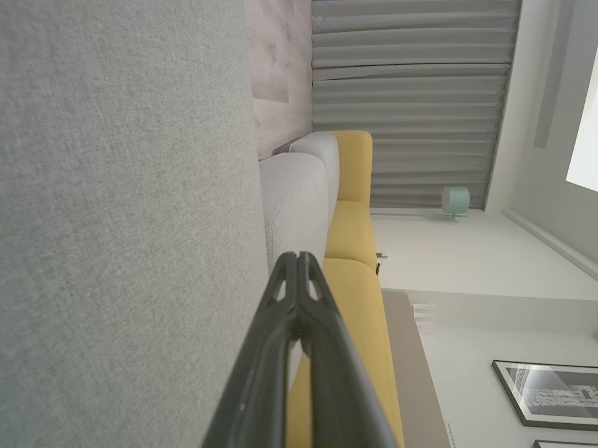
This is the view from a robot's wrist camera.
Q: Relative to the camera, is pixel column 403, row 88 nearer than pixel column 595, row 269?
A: no
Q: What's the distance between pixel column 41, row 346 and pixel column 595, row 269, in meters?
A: 3.00 m
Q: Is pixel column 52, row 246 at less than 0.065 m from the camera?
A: no
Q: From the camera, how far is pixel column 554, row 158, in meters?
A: 2.79 m
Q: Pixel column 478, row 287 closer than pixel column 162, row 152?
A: no
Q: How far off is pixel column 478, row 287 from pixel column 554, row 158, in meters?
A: 1.75 m
